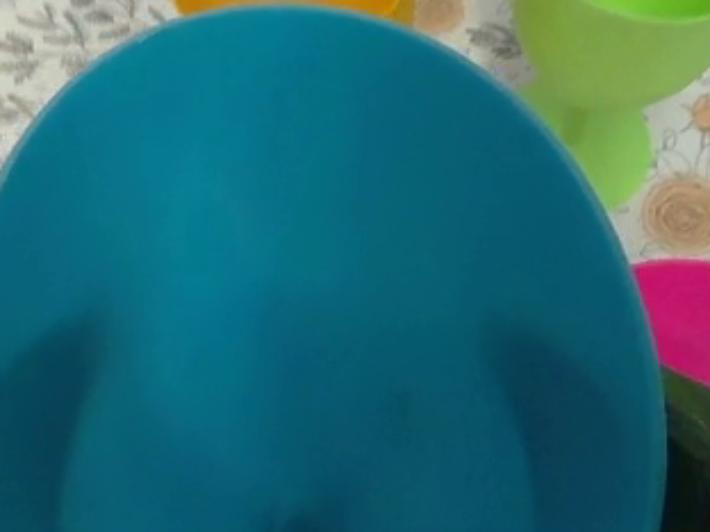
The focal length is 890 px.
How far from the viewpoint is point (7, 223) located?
3.97 inches

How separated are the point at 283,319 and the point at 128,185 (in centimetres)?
3.5

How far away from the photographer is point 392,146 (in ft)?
0.397

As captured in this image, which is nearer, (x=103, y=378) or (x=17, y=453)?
(x=17, y=453)

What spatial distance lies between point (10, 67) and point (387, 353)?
1.303 feet

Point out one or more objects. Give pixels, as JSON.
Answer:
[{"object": "blue wine glass", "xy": [294, 380]}]

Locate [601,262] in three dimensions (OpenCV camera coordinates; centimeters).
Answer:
(2.8, -0.1, 10.5)

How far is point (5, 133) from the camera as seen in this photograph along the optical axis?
1.478ft

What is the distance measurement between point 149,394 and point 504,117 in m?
0.063

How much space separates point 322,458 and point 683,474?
6.0 centimetres

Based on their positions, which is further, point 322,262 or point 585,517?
point 322,262

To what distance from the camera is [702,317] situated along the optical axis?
0.242 m

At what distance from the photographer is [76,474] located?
114 mm

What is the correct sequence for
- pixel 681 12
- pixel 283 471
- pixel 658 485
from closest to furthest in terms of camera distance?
pixel 658 485 → pixel 283 471 → pixel 681 12

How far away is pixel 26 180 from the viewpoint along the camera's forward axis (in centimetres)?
10.2

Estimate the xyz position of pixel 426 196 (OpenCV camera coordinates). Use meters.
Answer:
(0.010, -0.010, 0.123)

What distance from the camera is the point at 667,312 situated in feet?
0.799

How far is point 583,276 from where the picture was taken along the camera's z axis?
10.8cm
